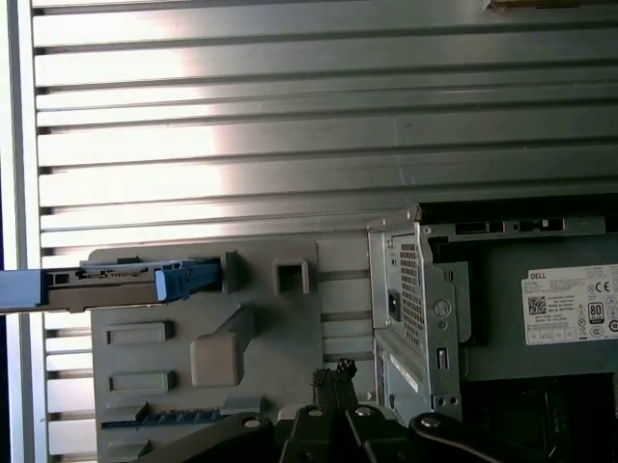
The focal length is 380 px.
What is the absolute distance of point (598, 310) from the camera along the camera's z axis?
0.708 feet

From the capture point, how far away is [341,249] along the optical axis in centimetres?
37.1

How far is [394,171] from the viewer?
1.227 ft

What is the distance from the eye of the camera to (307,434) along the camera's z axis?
96mm

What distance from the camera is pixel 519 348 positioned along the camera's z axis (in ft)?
0.703

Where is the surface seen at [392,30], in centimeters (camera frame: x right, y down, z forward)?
(8.3, -20.5, 37.7)

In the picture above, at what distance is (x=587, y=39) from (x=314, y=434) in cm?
46.9

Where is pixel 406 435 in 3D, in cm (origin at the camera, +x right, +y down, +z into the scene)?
(2.5, 5.2, 9.9)

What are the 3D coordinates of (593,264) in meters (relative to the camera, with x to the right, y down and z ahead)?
(0.163, 0.017, 0.216)

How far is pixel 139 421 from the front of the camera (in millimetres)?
338

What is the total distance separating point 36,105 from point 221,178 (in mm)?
197

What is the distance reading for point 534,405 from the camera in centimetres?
35.0

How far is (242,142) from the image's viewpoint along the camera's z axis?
1.222 feet

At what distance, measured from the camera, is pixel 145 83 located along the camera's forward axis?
1.222 feet

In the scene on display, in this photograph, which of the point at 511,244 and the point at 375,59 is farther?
the point at 375,59

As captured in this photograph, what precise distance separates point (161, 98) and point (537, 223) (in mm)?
341

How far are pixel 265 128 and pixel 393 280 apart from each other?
0.189m

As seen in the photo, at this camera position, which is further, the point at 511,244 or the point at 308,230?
the point at 308,230

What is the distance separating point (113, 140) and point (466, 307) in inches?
13.73

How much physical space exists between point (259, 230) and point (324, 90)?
15.2cm

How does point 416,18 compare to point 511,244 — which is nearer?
point 511,244
